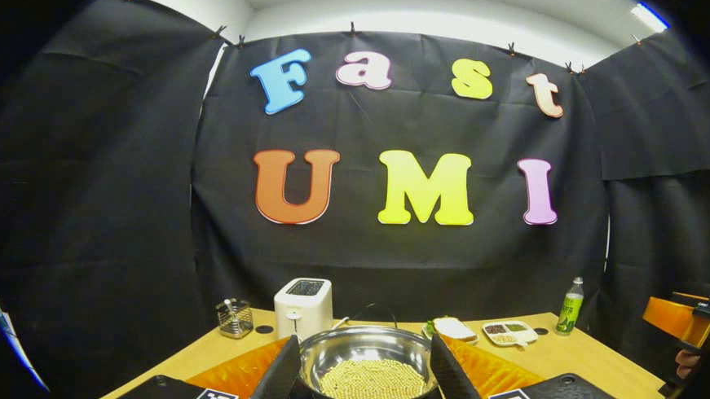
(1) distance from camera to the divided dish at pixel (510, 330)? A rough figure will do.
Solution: 589 mm
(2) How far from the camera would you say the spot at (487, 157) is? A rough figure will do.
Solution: 931 mm
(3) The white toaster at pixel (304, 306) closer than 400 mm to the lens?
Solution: no
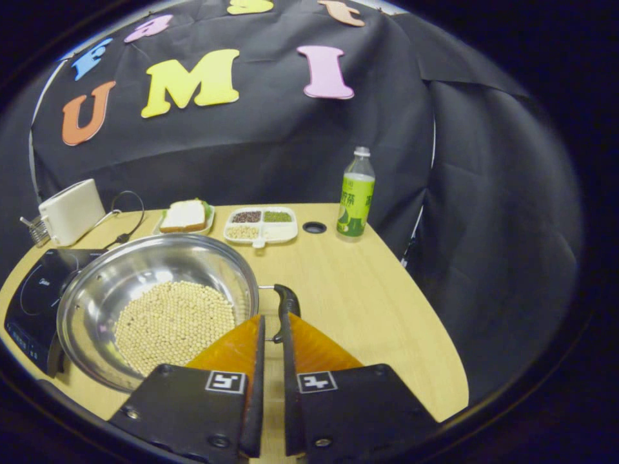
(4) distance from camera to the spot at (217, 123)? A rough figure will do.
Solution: 557 mm
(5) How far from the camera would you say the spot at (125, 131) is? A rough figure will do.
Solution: 441 mm
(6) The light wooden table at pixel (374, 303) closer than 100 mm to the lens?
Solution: no
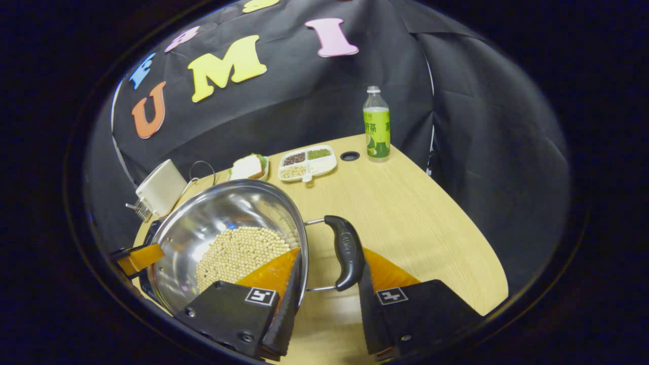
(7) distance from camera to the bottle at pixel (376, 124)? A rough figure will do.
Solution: 326 mm
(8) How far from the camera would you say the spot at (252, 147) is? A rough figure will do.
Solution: 670 mm
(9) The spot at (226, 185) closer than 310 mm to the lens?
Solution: yes
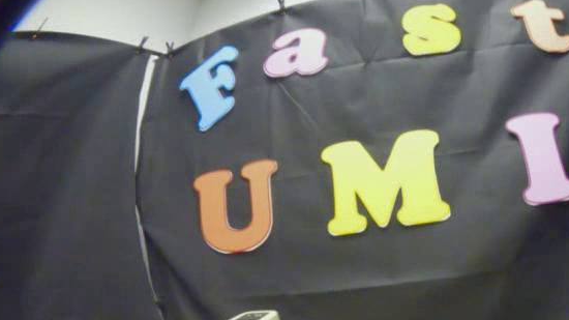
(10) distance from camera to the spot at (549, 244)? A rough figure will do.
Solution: 672 mm
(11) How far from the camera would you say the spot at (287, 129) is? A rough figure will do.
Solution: 1140 mm
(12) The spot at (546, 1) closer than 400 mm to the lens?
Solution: no
